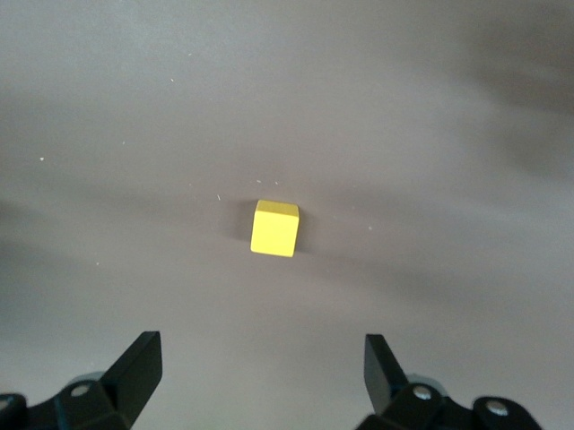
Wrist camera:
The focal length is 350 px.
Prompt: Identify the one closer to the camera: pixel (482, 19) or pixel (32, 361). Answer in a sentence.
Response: The closer one is pixel (482, 19).

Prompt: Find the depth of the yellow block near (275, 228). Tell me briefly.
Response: 15.3 in.

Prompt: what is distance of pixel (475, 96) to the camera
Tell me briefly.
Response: 15.2 in or so.

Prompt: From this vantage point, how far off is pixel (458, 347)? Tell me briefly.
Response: 19.4 in, roughly.

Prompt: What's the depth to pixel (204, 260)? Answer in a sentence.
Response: I'd say 18.0 in.

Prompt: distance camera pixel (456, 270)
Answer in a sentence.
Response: It's roughly 17.9 in from the lens.

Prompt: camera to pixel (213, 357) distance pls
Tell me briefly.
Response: Roughly 19.9 in.

